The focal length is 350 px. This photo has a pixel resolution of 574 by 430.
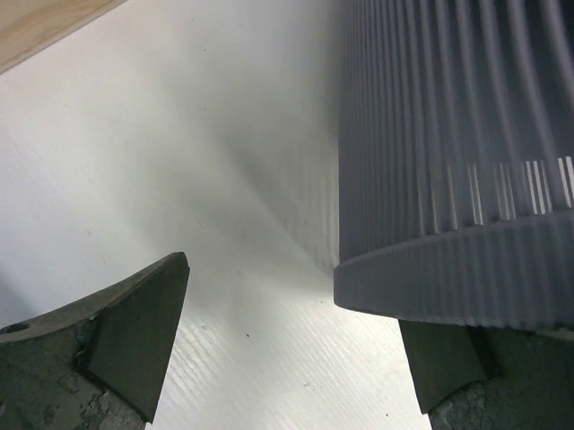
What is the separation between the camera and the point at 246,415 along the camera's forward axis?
231 millimetres

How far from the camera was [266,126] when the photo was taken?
263mm

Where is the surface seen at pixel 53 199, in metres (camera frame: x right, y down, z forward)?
(-0.160, -0.010, 0.232)

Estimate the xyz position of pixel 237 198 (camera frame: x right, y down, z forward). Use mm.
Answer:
(-40, -11, 252)

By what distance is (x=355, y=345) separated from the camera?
25.0cm

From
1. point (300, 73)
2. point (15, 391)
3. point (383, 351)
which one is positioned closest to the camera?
point (15, 391)

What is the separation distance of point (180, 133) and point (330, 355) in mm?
192

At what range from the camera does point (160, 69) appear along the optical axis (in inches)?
10.14

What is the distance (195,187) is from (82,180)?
0.248ft

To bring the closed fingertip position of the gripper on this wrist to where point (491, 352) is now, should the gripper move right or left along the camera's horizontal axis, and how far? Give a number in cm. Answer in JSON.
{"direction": "right", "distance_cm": 4.5}

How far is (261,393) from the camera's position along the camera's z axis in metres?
0.235

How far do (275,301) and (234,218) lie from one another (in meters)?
0.066

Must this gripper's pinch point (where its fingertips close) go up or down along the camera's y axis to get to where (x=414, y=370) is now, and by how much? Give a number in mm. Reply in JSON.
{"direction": "down", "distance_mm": 35}

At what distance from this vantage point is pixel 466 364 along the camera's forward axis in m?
0.085

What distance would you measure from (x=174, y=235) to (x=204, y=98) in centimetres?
10.4

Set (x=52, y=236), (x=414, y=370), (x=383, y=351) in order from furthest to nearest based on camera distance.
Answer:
(x=383, y=351) > (x=52, y=236) > (x=414, y=370)

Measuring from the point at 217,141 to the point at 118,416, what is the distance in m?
0.197

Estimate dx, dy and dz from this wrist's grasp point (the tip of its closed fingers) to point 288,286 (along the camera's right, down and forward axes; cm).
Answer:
(-0.1, 3.2, 9.9)

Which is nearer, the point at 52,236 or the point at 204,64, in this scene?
the point at 52,236

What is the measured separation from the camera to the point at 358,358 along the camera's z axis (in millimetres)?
249

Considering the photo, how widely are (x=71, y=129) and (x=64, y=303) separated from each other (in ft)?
0.387

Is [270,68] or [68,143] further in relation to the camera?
[270,68]

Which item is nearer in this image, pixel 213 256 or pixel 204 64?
pixel 213 256

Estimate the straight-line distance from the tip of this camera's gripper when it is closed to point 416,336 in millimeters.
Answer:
59

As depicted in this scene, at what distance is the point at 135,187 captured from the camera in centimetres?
24.2

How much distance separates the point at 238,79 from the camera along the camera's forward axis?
26.6cm

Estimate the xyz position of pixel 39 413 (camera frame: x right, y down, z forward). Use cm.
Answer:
(-4.7, 3.7, 6.5)
